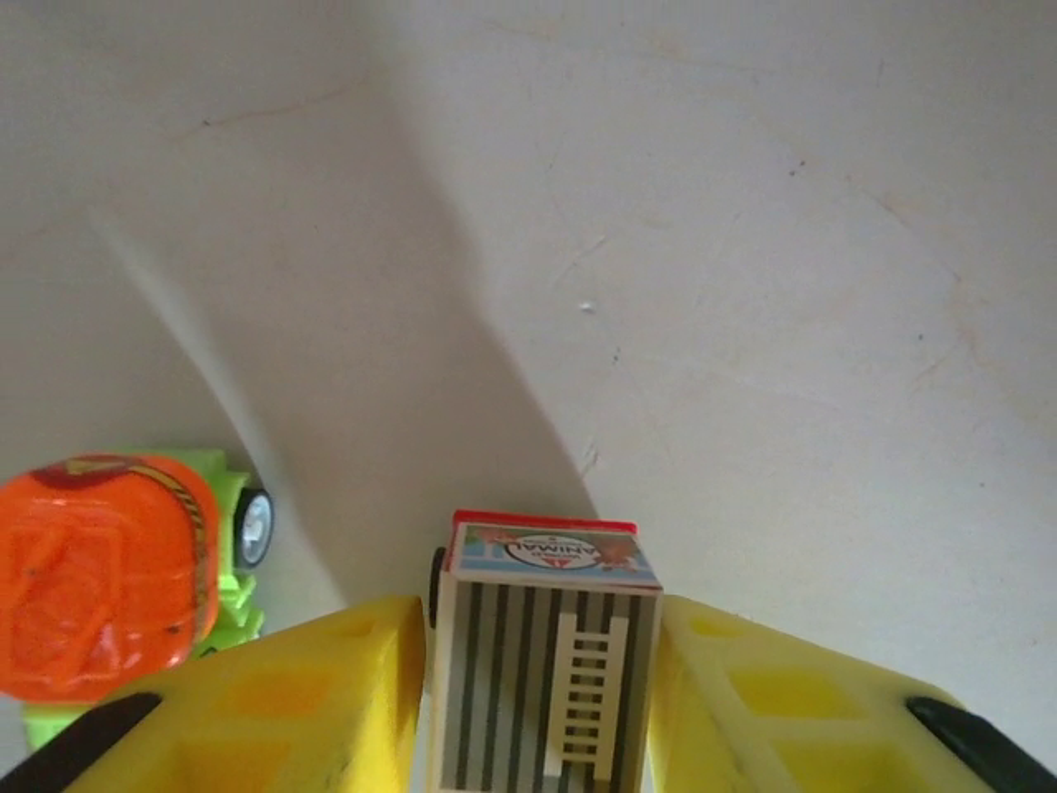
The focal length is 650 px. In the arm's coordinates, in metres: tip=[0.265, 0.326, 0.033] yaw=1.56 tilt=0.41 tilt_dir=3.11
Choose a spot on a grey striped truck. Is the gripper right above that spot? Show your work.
Grey striped truck: pixel (545, 636)
Going straight down, the gripper lands at: (534, 628)
Gap right in the image ≈ 0.002 m
Gap up in the image ≈ 0.006 m
Image right, in the arm's axes = (cos(yaw), sin(yaw)) = (cos(1.56), sin(1.56)) = (0.011, 1.000)
Image up, in the arm's axes = (-sin(yaw), cos(yaw)) = (-1.000, 0.011)
Move = gap right × image right + gap up × image up = 0.002 × (0.011, 1.000) + 0.006 × (-1.000, 0.011) = (-0.006, 0.002) m
Target = tip + move = (0.265, 0.326) + (-0.006, 0.002) = (0.259, 0.328) m
Distance to move = √((-0.006)² + 0.002²) = 0.006 m
Lined up (within 0.02 m)? 0.006 < 0.02, so yes
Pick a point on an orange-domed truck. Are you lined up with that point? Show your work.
Orange-domed truck: pixel (108, 579)
Going straight down, the gripper lands at: (534, 628)
Gap right in the image ≈ -0.050 m
Gap up in the image ≈ 0.013 m
Image right, in the arm's axes = (cos(yaw), sin(yaw)) = (cos(1.56), sin(1.56)) = (0.011, 1.000)
Image up, in the arm's axes = (-sin(yaw), cos(yaw)) = (-1.000, 0.011)
Move = gap right × image right + gap up × image up = -0.050 × (0.011, 1.000) + 0.013 × (-1.000, 0.011) = (-0.014, -0.050) m
Target = tip + move = (0.265, 0.326) + (-0.014, -0.050) = (0.251, 0.276) m
Distance to move = √((-0.014)² + (-0.050)²) = 0.052 m
Lined up (within 0.02 m)? 0.052 ≥ 0.02, so no
